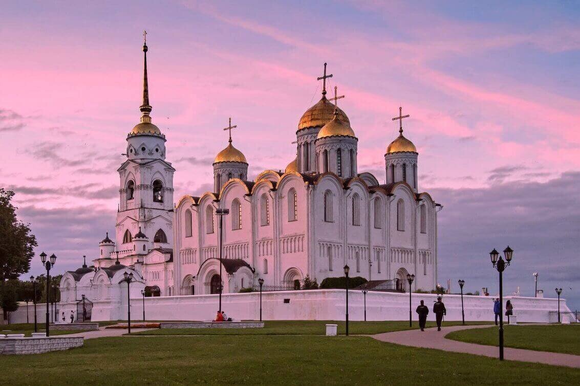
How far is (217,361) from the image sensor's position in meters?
19.7

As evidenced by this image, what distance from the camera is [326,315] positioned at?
46.3 meters

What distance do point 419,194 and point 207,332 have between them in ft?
129

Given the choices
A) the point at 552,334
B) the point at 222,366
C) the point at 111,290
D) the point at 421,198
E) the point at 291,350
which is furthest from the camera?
the point at 421,198

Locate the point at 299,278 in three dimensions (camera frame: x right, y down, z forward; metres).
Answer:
(0.73, 6.44, 58.94)

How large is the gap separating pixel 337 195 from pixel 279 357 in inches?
1607

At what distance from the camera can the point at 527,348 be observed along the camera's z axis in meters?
23.0

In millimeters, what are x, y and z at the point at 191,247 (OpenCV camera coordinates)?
(-8796, 4877, 69688)

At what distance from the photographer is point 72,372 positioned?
18.0 meters

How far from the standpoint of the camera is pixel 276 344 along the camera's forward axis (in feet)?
80.2

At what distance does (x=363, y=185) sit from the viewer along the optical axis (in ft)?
206

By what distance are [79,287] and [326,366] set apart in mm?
50364

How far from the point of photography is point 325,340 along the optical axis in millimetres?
25953

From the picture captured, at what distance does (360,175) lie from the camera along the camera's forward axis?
6981 cm

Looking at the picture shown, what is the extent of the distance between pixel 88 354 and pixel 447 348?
10.5 meters

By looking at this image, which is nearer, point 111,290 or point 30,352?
point 30,352

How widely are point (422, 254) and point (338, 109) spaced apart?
582 inches

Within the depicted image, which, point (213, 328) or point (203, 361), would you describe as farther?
point (213, 328)

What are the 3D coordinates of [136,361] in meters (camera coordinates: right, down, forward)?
(-3.97, 4.36, 20.25)

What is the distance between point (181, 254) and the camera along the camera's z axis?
70.8 m

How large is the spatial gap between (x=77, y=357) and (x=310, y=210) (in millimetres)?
37231

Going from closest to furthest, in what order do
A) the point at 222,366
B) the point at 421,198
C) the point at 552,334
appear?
the point at 222,366 → the point at 552,334 → the point at 421,198

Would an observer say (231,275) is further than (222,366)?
Yes
